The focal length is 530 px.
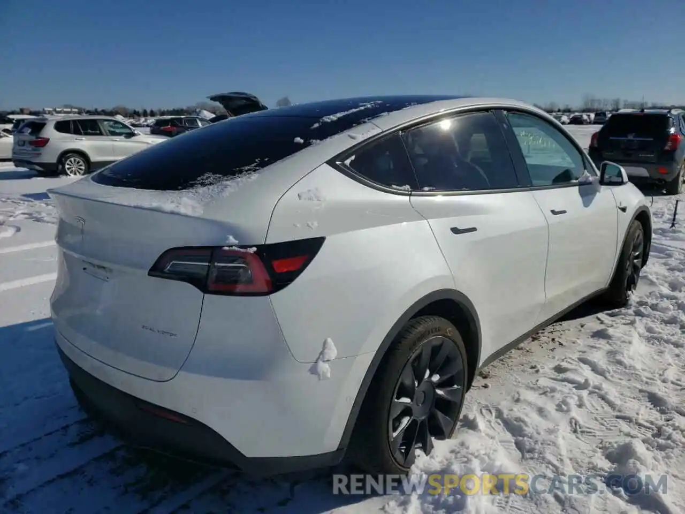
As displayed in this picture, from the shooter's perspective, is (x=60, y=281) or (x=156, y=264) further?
(x=60, y=281)

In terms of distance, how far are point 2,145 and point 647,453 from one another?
20365 millimetres

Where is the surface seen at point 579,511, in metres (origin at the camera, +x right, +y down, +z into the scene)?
(1.01, 1.08, 2.26)

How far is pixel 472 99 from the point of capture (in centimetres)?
313

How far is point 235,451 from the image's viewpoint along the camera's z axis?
1891 mm

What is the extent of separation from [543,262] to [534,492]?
1319mm

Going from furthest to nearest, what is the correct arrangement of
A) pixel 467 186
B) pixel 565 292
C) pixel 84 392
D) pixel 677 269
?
pixel 677 269
pixel 565 292
pixel 467 186
pixel 84 392

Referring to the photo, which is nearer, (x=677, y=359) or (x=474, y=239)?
(x=474, y=239)

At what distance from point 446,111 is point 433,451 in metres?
1.75

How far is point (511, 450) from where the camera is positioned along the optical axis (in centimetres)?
264

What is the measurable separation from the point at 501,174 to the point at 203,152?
5.46 feet

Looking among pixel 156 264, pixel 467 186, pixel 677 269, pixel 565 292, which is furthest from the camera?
pixel 677 269

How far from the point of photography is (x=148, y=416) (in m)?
1.98

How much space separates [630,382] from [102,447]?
3.06 meters

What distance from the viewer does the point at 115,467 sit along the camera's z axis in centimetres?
252

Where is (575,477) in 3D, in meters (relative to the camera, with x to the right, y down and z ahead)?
(1.08, 1.02, 2.47)

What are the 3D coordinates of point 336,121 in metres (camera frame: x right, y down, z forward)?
(-0.03, -0.66, 2.60)

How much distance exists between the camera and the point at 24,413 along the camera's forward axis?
289 centimetres

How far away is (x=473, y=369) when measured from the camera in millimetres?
2799

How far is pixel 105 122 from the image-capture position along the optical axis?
14.2 m

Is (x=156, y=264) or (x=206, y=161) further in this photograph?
(x=206, y=161)

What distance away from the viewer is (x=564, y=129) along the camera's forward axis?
3.98 m

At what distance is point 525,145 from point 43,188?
11.0 metres
